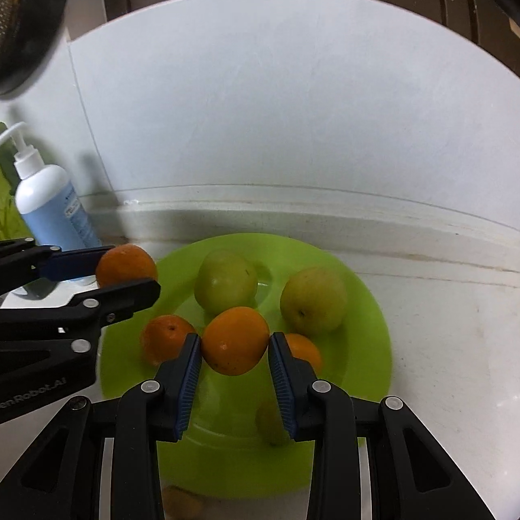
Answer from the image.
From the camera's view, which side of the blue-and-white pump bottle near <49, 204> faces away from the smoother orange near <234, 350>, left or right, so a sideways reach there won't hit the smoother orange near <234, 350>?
left

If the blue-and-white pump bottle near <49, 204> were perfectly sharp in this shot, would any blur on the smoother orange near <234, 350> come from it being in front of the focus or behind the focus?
in front of the focus

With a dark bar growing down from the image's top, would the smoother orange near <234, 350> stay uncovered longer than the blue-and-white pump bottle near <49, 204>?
yes

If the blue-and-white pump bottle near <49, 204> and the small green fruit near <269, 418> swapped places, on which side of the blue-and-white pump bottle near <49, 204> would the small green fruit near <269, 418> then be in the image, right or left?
left

